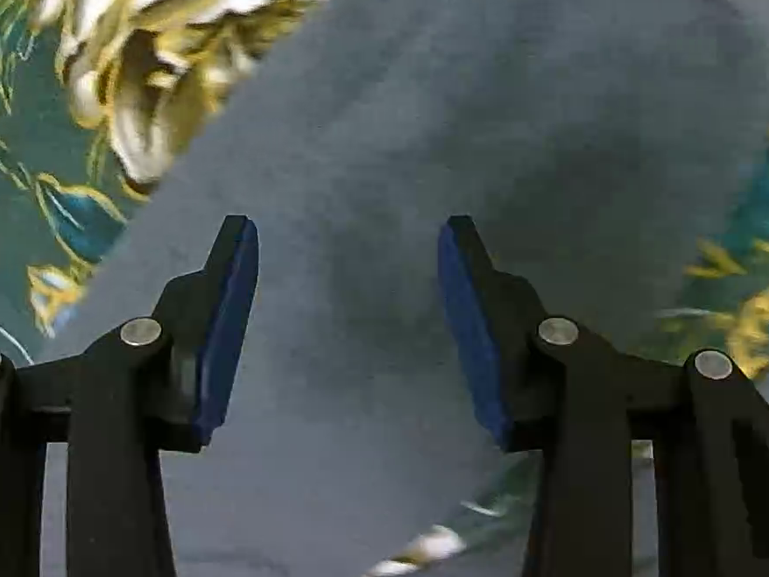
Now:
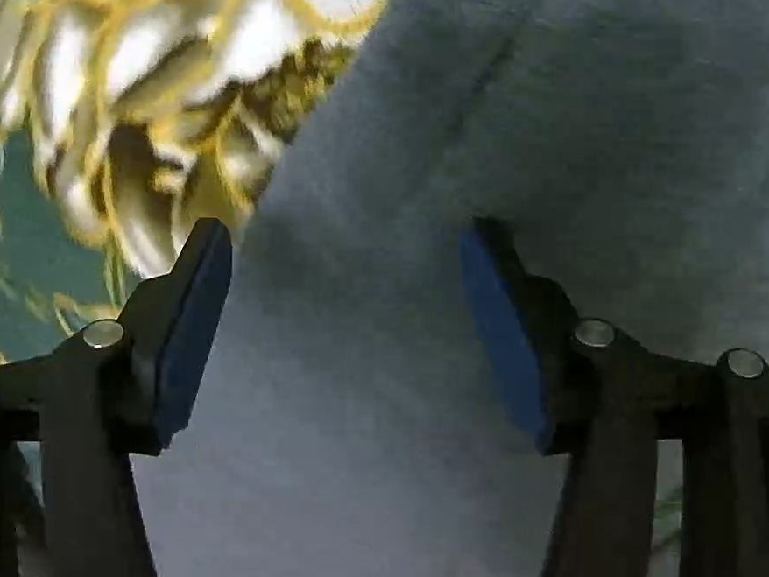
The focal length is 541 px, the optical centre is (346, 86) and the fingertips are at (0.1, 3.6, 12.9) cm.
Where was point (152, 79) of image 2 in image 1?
[170, 0]
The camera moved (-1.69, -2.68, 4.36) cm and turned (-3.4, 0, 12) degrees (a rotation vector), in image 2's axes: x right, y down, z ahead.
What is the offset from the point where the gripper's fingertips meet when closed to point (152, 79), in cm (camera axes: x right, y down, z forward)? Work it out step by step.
Match in image 1: (170, 0)
Lens distortion: small
Without the rotation = (170, 0) rotated by (3.4, 0, -12) degrees = (151, 6)
Shift in y = 6 - 79 = -73 px
Pixels from centre = 6 - 86 = -80 px
Depth = (focal length * move down - pixels from centre * move ahead) / shift = (541 * (-2.68) - (-80) * 4.36) / (-73) = (-1449.88 - (-348.8)) / (-73) = -1101.08 / (-73) = 15.1 cm
Right of the camera ~ -5.7 cm
Down from the camera ~ -0.2 cm
Offset = (right, down, depth) - fingertips = (-5.7, -0.2, 15.1) - (0.1, 3.6, 12.9) = (-5.8, -3.8, 2.2) cm
Between the fingers? no
